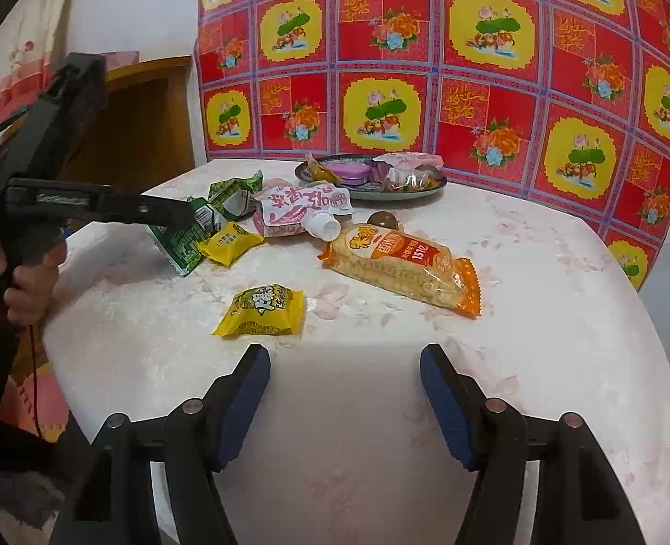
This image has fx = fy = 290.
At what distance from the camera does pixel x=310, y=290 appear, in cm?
I'd say 16.7 cm.
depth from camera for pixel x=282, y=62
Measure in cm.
Pixel x=282, y=62 sits about 35.6 cm away.
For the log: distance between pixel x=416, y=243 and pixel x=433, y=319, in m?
approx 0.049 m
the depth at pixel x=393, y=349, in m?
0.130 m or so.
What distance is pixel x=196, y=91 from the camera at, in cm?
I'd say 44.3 cm.
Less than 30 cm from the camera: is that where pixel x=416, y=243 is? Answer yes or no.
Yes.
